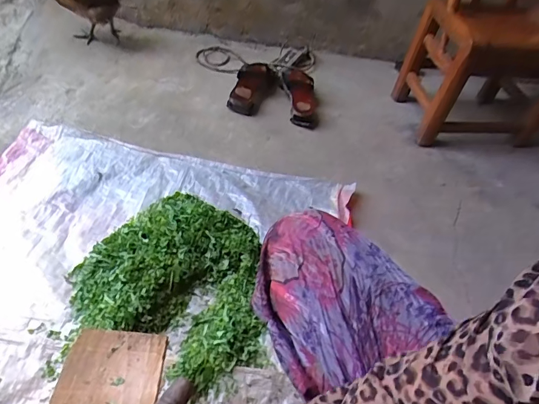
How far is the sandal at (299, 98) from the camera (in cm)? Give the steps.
Edge pixels: (294, 68), (308, 129)
Physical size ≈ 21.0 cm
Size in pixels = sqrt((308 - 294)^2 + (129 - 68)^2) = 63 px
Focal length ≈ 410 px
Distance = focal length * physical size / size in pixels = 410 * 21.0 / 63 = 136.7 cm
